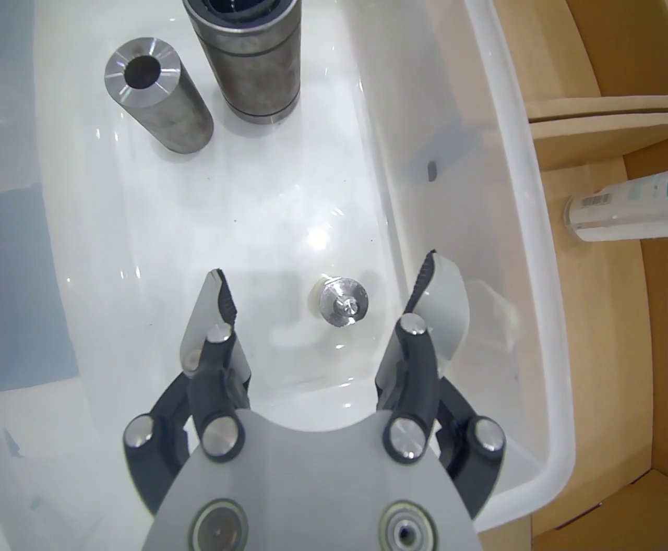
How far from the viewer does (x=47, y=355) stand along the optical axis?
0.16 m

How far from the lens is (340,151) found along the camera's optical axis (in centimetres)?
17.3

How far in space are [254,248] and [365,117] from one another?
0.12m

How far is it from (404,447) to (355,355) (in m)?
0.12

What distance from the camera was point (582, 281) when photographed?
0.603 ft

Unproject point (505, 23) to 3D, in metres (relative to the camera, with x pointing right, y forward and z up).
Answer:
(0.149, 0.178, 0.195)

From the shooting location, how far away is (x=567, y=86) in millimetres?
182

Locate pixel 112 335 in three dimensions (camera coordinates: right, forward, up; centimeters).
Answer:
(-13.8, 16.0, -4.6)

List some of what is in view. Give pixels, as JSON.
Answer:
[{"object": "clear bin", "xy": [522, 209]}]

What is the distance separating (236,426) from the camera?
58 mm

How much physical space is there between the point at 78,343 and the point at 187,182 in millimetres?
129

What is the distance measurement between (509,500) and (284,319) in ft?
0.46

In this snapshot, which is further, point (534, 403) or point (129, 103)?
point (129, 103)

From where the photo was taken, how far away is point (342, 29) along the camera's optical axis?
0.561ft

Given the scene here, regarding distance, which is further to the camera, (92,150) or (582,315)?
(582,315)

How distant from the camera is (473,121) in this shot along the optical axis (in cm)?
8.8

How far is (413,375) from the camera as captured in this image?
0.07 meters

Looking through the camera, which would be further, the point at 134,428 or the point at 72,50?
the point at 72,50
